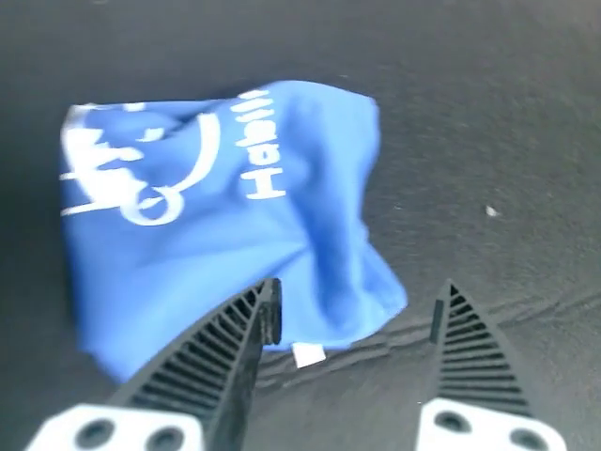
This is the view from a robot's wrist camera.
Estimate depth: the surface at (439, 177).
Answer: Around 300 millimeters
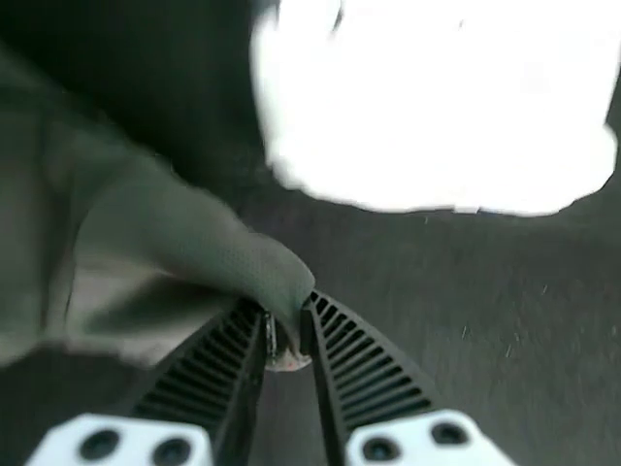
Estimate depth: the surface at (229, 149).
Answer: Around 216 millimeters
